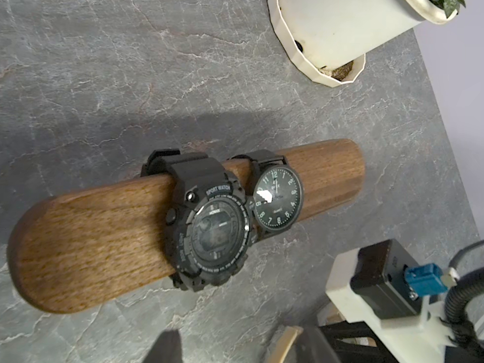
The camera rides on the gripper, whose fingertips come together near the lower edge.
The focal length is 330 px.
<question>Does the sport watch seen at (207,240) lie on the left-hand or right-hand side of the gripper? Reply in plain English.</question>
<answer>To line up with the sport watch seen at (207,240), the gripper must shift left.</answer>
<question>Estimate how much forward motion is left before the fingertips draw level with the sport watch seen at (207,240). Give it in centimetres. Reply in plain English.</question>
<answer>Counting only the direction the gripper points, the sport watch seen at (207,240) is ahead of the jaw tips by 7.2 centimetres.</answer>
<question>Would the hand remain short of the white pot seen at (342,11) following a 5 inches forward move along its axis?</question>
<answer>yes</answer>
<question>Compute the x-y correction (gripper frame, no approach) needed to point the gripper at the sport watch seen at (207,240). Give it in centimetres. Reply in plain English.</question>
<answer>Aligning the claw with the sport watch seen at (207,240) in the gripper's frame takes 1.3 centimetres to the left and 2.2 centimetres down.</answer>
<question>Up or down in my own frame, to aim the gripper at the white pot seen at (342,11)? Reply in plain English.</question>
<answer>In the end effector's frame, the vertical direction toward the white pot seen at (342,11) is up.</answer>
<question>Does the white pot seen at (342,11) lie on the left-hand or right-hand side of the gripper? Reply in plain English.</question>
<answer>Aligning the TCP with the white pot seen at (342,11) requires a shift to the right.</answer>
